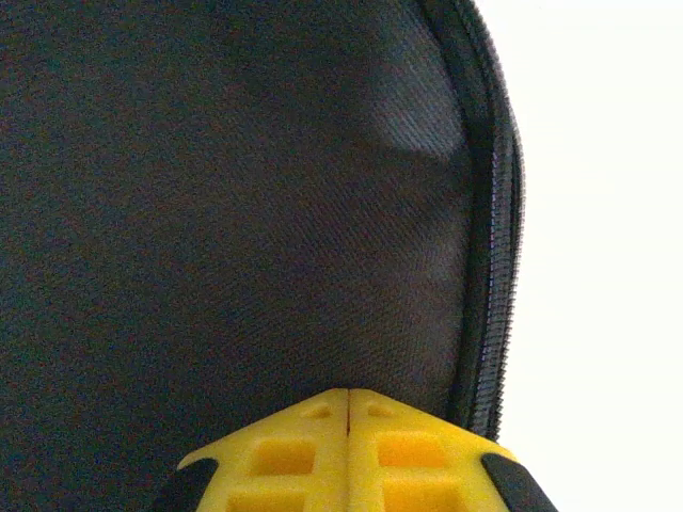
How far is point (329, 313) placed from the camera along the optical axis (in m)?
0.109

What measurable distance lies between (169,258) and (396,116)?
7.4 cm

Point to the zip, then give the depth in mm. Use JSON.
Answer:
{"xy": [493, 246], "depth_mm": 99}

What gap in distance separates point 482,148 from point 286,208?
2.06 inches

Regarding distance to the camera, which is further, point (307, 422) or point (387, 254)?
point (387, 254)

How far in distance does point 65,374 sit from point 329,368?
0.076m

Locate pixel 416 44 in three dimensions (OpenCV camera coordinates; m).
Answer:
(0.019, -0.053, 0.104)

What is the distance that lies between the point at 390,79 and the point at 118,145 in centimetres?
8.0

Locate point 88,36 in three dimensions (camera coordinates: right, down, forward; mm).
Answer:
(-74, -63, 120)

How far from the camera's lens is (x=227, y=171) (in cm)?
11.7

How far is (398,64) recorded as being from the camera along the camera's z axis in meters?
0.104

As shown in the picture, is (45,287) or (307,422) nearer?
(307,422)

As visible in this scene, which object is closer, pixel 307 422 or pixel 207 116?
pixel 307 422

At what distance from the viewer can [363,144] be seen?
0.351ft

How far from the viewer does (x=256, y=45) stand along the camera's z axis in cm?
11.7

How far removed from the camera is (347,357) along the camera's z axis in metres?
0.108

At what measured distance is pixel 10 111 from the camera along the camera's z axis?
0.385 feet

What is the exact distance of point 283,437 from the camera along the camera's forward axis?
0.234 ft
